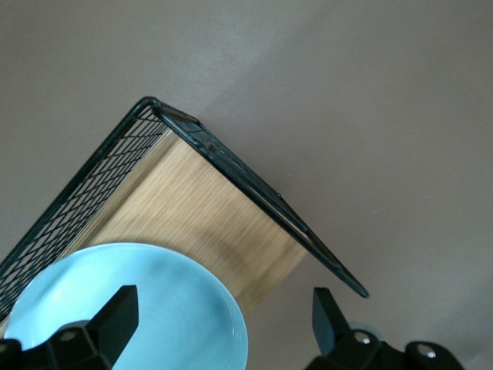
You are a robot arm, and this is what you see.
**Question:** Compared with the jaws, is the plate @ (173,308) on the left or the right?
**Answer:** left

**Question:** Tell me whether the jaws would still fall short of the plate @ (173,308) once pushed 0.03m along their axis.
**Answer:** yep

